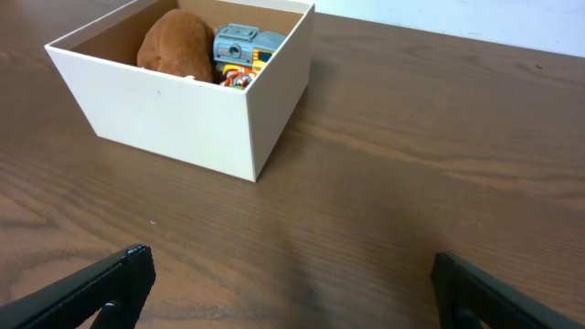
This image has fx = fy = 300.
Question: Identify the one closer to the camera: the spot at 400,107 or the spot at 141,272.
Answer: the spot at 141,272

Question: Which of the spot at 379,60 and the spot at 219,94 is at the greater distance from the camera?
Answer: the spot at 379,60

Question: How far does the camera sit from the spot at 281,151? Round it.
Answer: 31 centimeters

